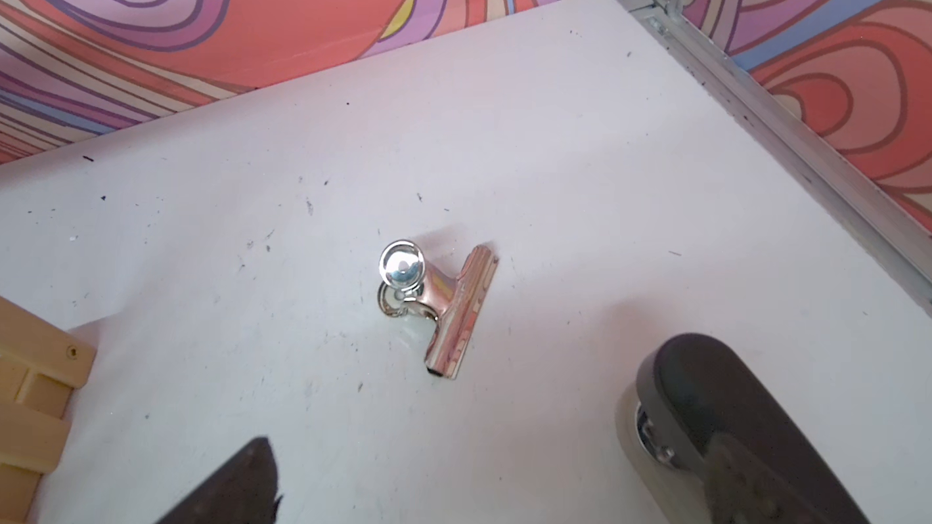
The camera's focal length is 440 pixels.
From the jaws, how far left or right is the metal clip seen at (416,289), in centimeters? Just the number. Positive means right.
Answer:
-3.9
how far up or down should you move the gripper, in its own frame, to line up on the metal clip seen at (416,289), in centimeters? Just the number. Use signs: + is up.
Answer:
-4.1
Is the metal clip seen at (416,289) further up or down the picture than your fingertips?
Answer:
up
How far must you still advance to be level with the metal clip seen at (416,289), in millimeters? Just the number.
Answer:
112
